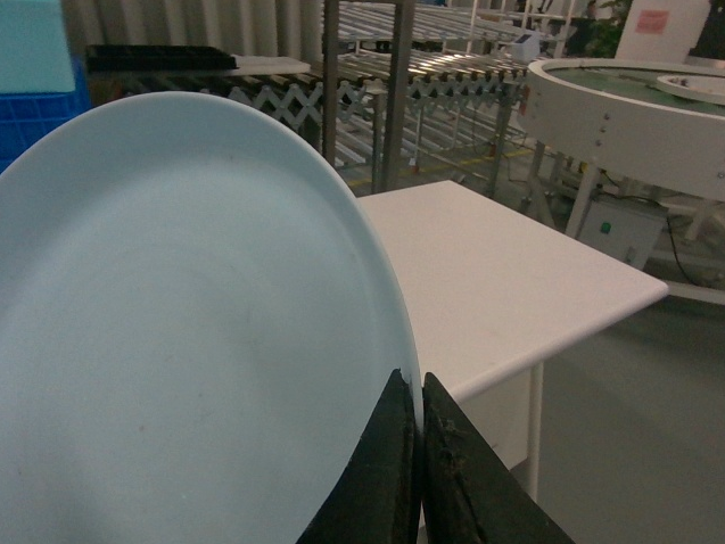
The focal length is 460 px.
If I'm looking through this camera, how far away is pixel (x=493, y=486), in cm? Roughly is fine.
7 cm or so.
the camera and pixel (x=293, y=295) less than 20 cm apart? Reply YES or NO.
YES
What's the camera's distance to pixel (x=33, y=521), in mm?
It's 132 mm away.
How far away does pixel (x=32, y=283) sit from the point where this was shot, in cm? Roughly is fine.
The depth is 15 cm.
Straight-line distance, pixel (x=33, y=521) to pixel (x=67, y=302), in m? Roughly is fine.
roughly 0.07 m
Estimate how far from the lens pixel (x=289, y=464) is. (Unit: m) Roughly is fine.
It's about 0.11 m away.
